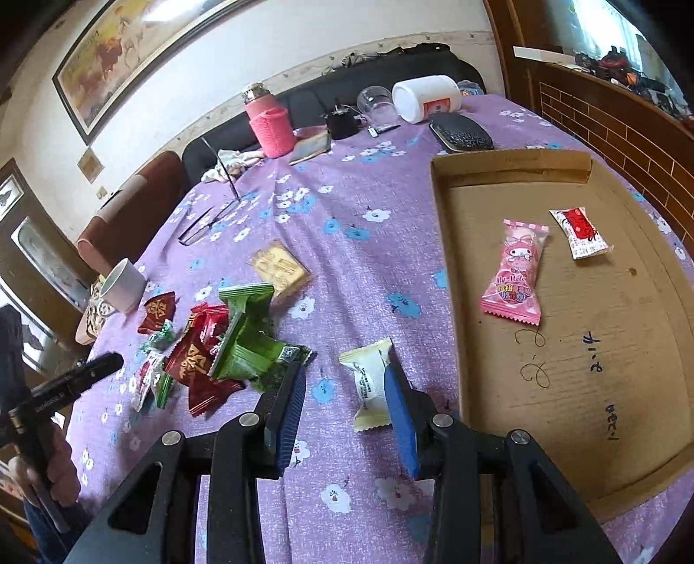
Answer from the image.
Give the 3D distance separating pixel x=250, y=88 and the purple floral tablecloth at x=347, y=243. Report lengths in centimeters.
46.8 cm

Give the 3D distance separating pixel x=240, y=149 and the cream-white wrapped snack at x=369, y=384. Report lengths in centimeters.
162.0 cm

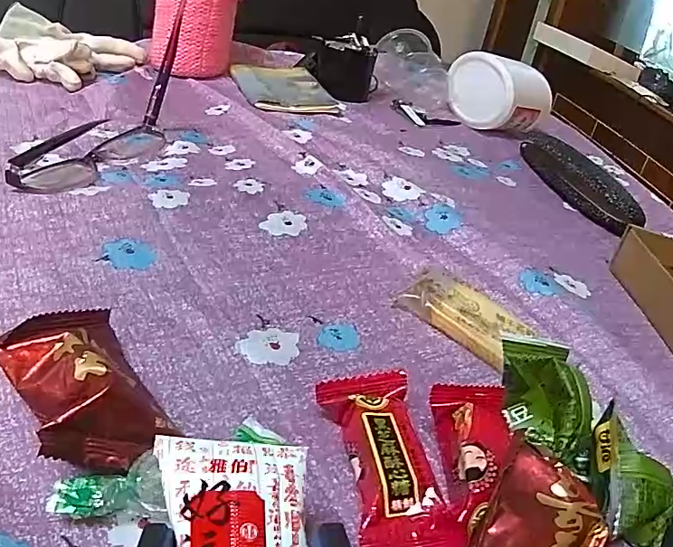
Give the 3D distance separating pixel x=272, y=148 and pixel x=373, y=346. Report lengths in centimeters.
19.9 cm

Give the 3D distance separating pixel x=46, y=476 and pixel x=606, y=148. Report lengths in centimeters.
140.1 cm

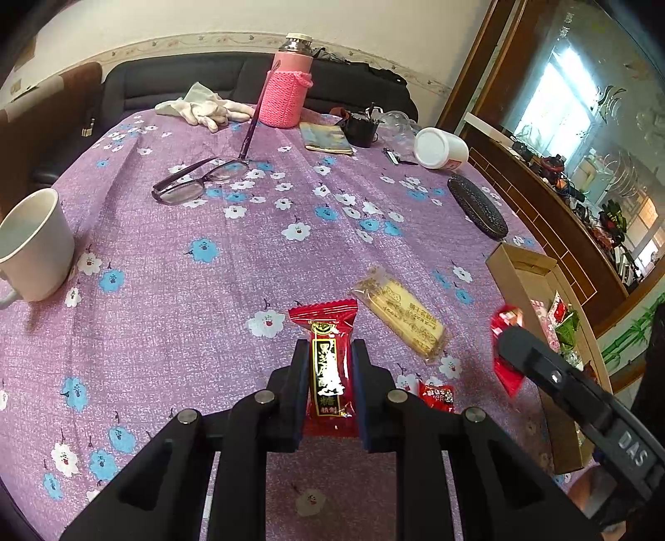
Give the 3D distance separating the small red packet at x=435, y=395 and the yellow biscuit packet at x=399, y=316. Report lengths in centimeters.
6.9 cm

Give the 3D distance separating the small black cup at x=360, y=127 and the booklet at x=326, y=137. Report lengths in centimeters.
7.0 cm

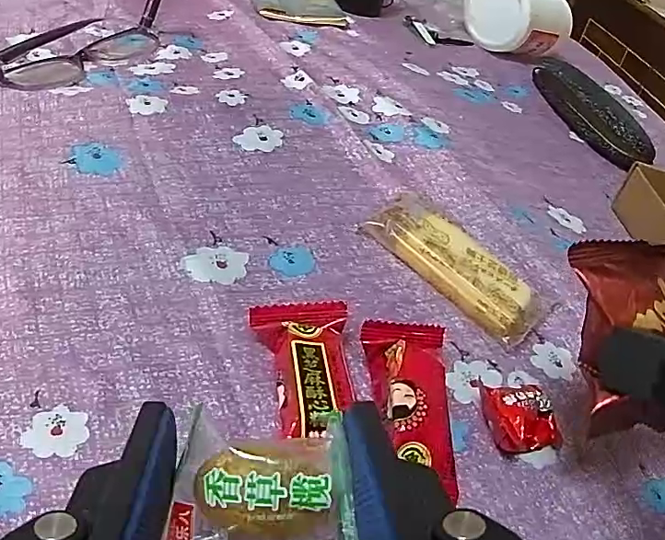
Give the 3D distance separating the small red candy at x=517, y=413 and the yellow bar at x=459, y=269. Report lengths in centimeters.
7.9 cm

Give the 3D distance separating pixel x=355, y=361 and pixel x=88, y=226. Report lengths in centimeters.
11.9 cm

